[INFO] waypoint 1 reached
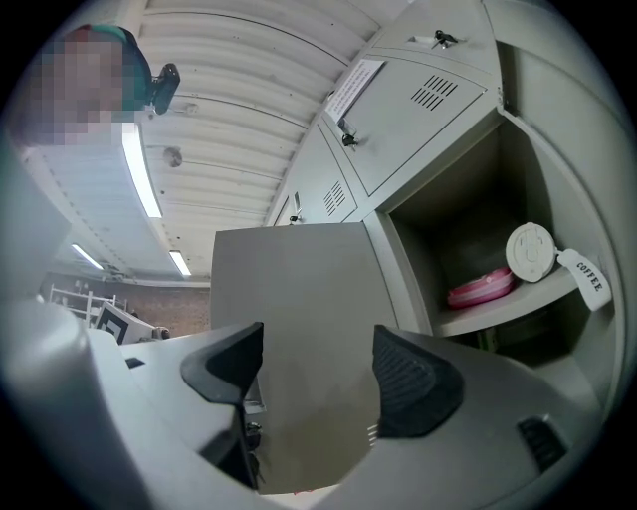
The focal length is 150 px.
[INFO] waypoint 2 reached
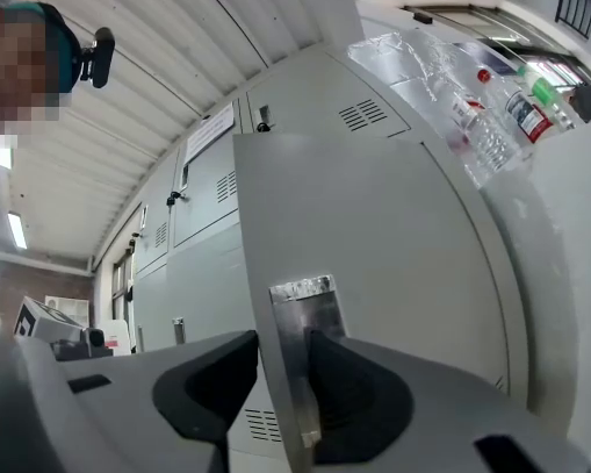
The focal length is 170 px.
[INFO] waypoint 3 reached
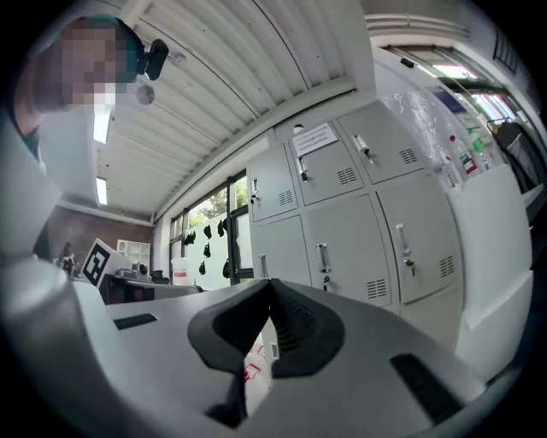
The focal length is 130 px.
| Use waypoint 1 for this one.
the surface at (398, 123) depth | 7.8 inches. |
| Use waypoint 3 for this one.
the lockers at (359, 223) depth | 16.9 inches. |
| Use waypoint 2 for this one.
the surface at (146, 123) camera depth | 45.6 inches. |
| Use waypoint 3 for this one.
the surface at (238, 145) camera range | 64.6 inches. |
